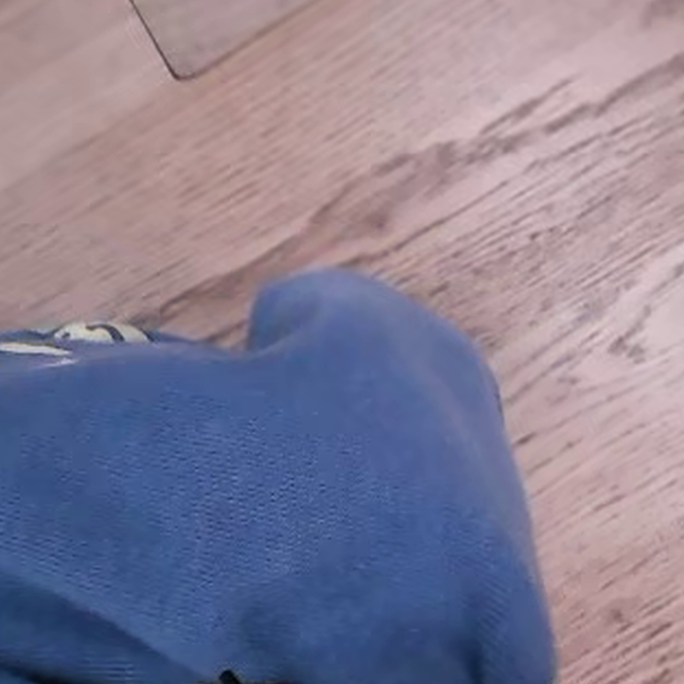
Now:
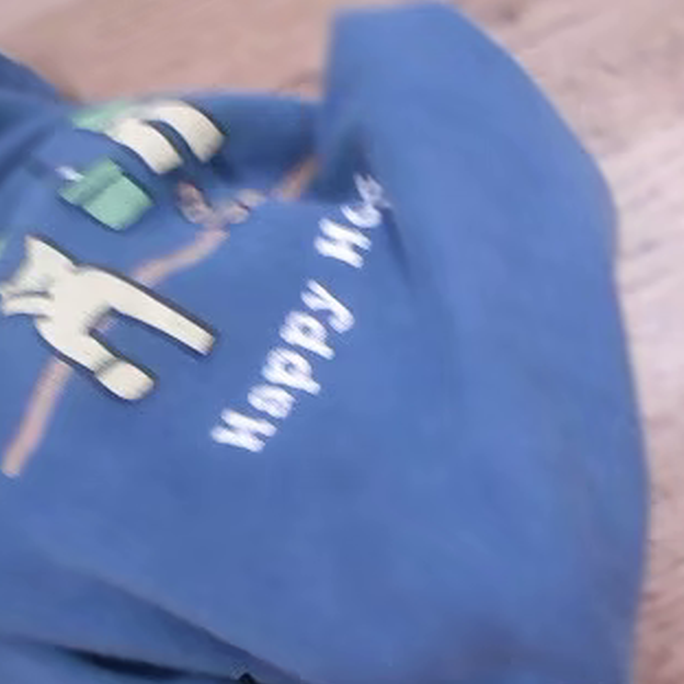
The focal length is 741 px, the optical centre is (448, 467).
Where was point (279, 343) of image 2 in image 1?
moved
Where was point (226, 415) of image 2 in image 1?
moved
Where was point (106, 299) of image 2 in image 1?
moved
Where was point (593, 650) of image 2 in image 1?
out of view
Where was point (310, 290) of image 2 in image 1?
moved
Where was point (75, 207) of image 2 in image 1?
moved
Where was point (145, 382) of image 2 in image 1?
moved
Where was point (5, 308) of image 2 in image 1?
moved
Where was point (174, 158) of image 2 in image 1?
moved
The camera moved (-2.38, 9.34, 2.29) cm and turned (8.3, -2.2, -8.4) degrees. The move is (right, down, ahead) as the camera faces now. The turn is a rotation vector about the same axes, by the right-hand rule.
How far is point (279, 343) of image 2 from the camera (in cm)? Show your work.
Match in image 1: it moved, so can't triangulate
Estimated depth ≈ 14.2 cm
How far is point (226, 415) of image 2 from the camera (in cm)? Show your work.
Match in image 1: it moved, so can't triangulate
Estimated depth ≈ 13.8 cm
